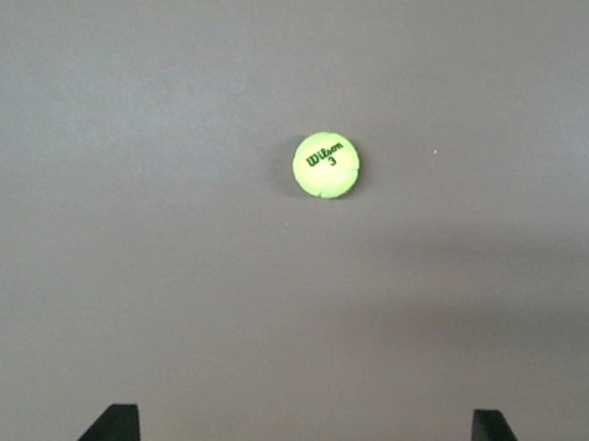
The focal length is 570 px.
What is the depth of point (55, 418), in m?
0.657
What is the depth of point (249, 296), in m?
0.646
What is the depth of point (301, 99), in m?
0.626
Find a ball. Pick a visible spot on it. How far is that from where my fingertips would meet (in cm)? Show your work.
Where the fingertips would meet: pixel (306, 440), depth ≈ 16.4 cm
Ball: pixel (325, 166), depth ≈ 57.2 cm
Ahead = object depth − fingertip depth = 57.2 − 16.4 = 40.8 cm
Right of the fingertips ≈ -0.7 cm
Down from the fingertips ≈ -12.4 cm
Total distance = √(ahead² + right² + down²) = √(40.8² + (-0.7)² + (-12.4)²) = 42.6 cm
